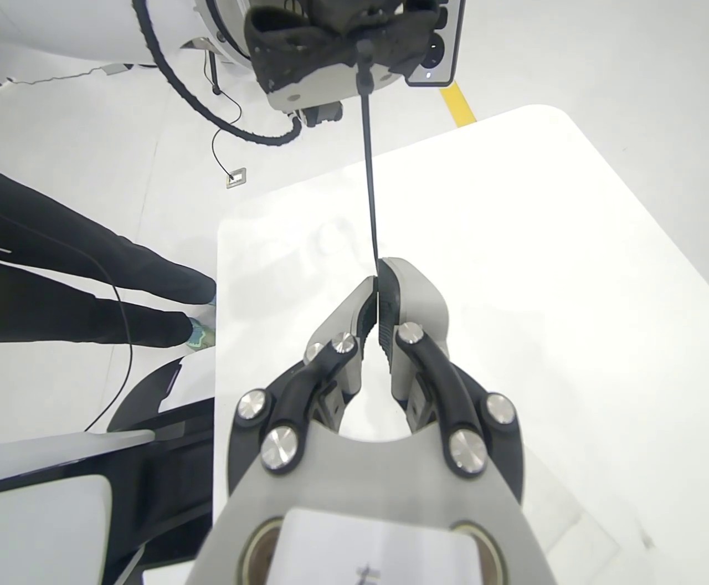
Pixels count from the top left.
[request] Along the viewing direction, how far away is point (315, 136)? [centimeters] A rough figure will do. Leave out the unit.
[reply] 148
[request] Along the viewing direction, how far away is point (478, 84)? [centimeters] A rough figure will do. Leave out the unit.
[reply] 138
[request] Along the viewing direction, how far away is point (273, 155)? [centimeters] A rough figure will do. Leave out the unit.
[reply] 149
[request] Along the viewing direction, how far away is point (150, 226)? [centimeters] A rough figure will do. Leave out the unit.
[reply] 147
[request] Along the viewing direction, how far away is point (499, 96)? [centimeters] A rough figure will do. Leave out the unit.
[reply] 132
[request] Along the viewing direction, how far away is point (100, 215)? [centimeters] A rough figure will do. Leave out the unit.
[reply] 159
